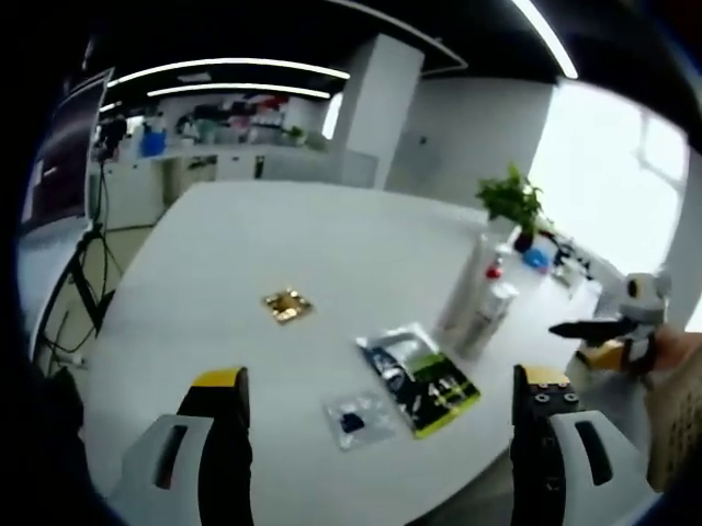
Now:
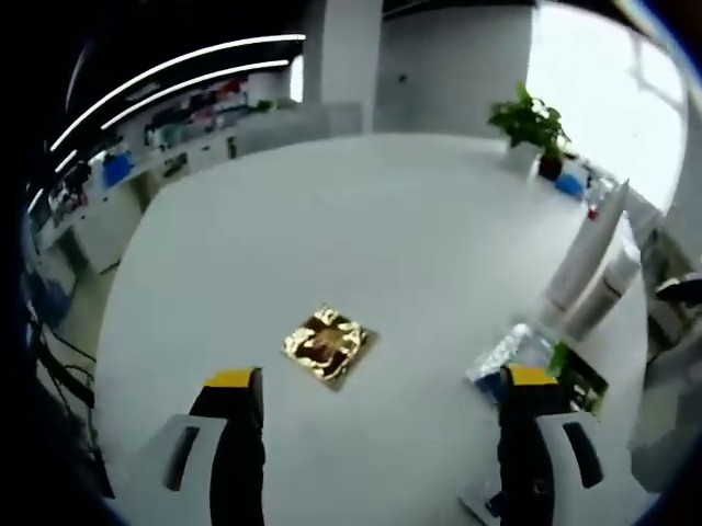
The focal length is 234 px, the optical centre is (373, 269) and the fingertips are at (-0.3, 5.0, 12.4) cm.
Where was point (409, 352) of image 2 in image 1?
[330, 320]
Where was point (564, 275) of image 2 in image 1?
[449, 304]
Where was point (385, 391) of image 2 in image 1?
[308, 334]
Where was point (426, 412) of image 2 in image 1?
[326, 350]
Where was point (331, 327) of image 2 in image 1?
[293, 298]
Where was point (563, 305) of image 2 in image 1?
[446, 325]
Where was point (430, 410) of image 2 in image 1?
[329, 350]
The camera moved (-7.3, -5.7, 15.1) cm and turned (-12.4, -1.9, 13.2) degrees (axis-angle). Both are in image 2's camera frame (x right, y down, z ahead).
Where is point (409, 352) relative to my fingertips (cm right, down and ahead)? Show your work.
Match in image 1: (330, 320)
Lens distortion: small
With the camera's turn undone = (330, 320) rotated by (12.4, 1.9, -13.2) degrees = (346, 276)
Disparity in y = 276 - 352 = -76 px
Pixels from centre = 276 - 269 = 7 px
Depth = (focal length * move down - pixels from centre * move ahead) / disparity = (234 * (-5.7) - 7 * 15.1) / (-76) = (-1333.8 - 105.7) / (-76) = -1439.5 / (-76) = 18.9 cm
Right of the camera: about 3.1 cm
Down from the camera: about 7.1 cm
From the fingertips = (right, down, depth) - fingertips = (3.1, 7.1, 18.9) - (-0.3, 5.0, 12.4) = (3.4, 2.1, 6.5) cm
Between the fingers? no
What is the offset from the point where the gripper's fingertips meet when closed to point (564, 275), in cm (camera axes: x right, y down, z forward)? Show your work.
Match in image 1: (449, 304)
Lens distortion: too large to triangulate
Depth: about 18.1 cm
Right of the camera: about 19.6 cm
Down from the camera: about 0.6 cm
From the fingertips = (right, down, depth) - fingertips = (19.6, 0.6, 18.1) - (-0.3, 5.0, 12.4) = (19.9, -4.4, 5.7) cm
Between the fingers? no
